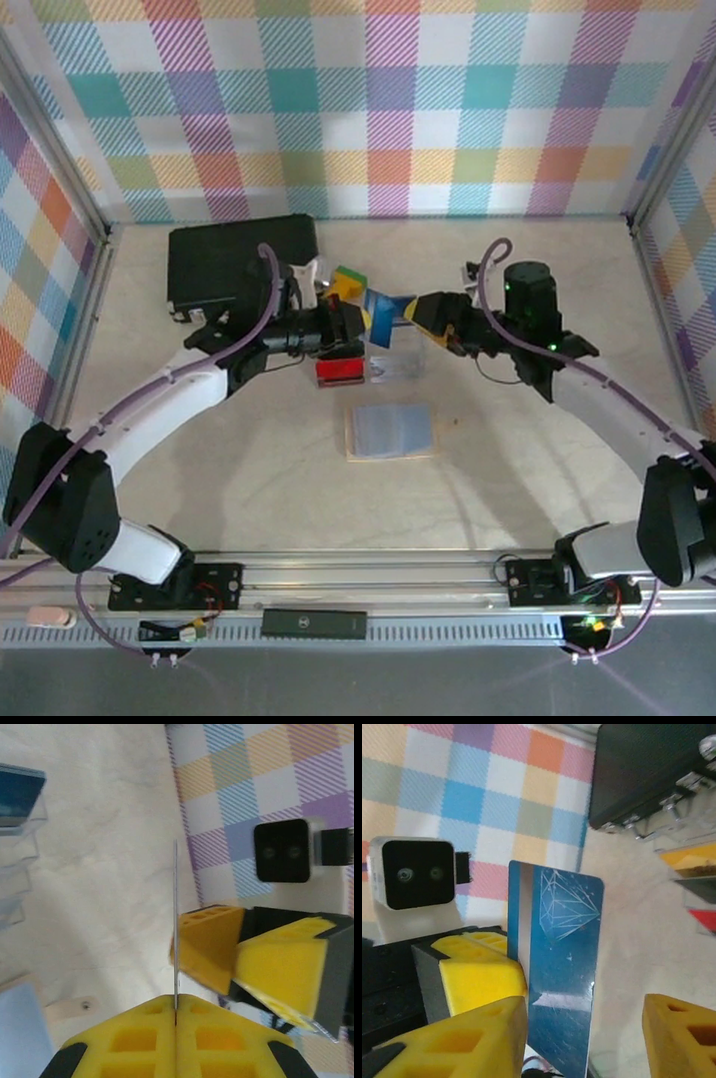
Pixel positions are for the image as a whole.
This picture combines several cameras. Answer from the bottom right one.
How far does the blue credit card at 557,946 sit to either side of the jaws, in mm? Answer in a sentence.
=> I need to move sideways to line up with the blue credit card at 557,946, and the move is 10 millimetres to the left.
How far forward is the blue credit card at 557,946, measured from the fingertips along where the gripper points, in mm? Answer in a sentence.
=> To be level with the blue credit card at 557,946, the gripper must still advance 26 millimetres.
